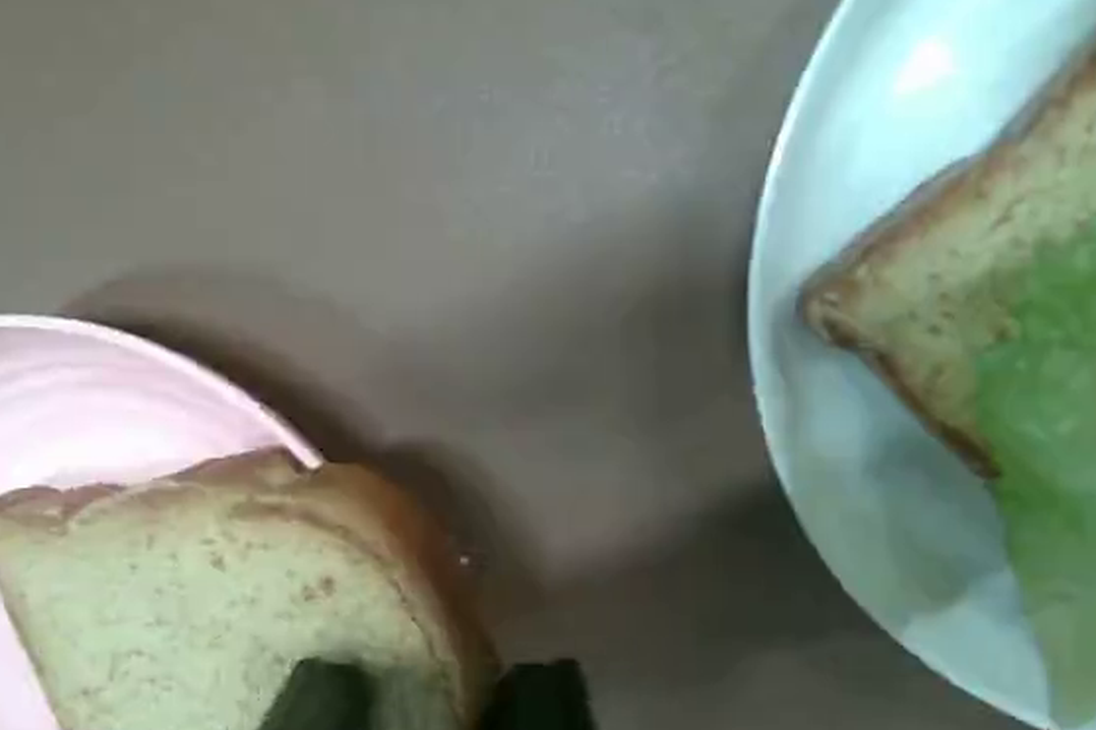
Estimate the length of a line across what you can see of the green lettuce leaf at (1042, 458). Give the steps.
Physical size: about 6.6 cm
Edge pixels: (1042, 250), (1042, 658)
Size in the image = 658 - 250 = 408 px
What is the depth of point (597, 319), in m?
0.171
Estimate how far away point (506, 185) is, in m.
0.169
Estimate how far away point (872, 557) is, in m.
0.151
